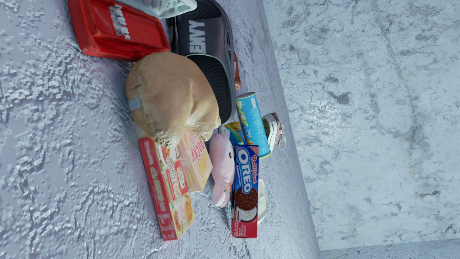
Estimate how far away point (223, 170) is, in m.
0.686
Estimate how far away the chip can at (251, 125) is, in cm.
106.9
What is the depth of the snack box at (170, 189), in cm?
49.7
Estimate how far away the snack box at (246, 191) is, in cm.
75.4
